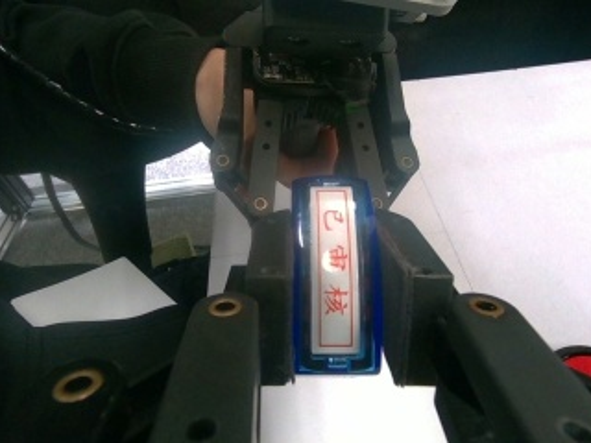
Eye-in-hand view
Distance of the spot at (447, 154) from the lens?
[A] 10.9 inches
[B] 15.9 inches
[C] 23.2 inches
B
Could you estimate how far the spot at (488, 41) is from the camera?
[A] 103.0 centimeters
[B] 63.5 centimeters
A
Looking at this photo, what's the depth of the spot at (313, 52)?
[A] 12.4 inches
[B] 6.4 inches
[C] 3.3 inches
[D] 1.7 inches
B
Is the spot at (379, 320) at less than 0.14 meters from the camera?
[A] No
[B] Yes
B
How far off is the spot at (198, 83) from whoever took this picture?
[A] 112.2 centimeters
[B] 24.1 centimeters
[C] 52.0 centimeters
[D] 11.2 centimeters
B
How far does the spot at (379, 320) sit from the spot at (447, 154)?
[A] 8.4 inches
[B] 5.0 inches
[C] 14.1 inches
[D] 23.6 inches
C
